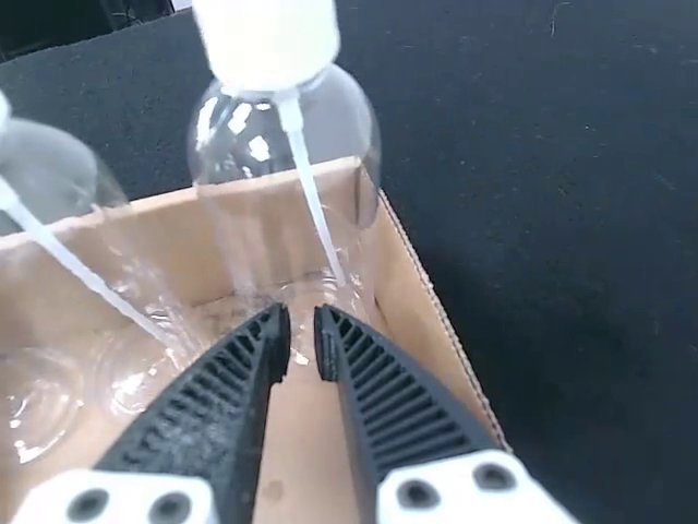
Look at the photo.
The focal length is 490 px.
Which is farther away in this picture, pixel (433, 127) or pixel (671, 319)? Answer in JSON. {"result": "pixel (433, 127)"}
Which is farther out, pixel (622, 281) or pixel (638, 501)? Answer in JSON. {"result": "pixel (622, 281)"}
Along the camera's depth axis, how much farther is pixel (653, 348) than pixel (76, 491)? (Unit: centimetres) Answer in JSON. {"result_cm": 8.5}
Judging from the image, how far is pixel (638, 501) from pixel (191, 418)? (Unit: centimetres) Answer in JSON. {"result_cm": 12.3}
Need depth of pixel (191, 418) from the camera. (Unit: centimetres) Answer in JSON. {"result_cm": 9.1}
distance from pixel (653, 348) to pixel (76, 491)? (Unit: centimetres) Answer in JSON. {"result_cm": 16.2}
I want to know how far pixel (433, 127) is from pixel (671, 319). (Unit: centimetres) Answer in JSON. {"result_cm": 11.6}
